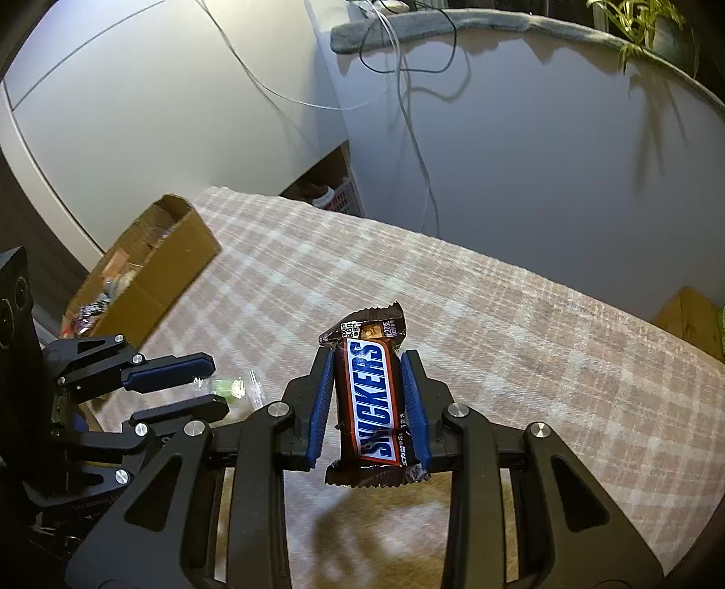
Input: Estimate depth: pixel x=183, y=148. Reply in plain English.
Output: Looking through the camera, pixel x=183, y=148 is about 36.6 centimetres away.
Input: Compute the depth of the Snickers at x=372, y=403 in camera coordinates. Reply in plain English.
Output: The Snickers at x=372, y=403 is at a depth of 10.0 centimetres.
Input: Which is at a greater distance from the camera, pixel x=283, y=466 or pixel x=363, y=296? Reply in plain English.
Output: Seen from the camera, of pixel x=283, y=466 and pixel x=363, y=296 the further one is pixel x=363, y=296.
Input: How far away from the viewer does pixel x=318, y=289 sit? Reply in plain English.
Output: The camera's distance to pixel x=318, y=289 comes out to 22.3 centimetres.
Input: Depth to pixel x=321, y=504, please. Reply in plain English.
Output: The distance from the camera to pixel x=321, y=504 is 12.7 centimetres.
